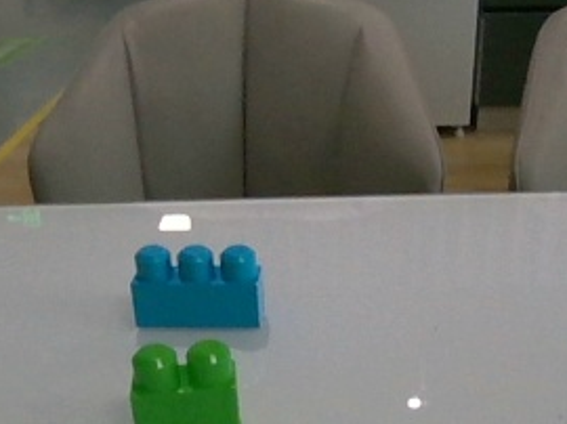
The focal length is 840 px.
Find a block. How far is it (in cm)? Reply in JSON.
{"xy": [192, 294], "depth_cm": 62.2}
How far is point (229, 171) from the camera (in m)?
1.004
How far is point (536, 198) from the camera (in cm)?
90.1
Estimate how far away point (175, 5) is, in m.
0.960
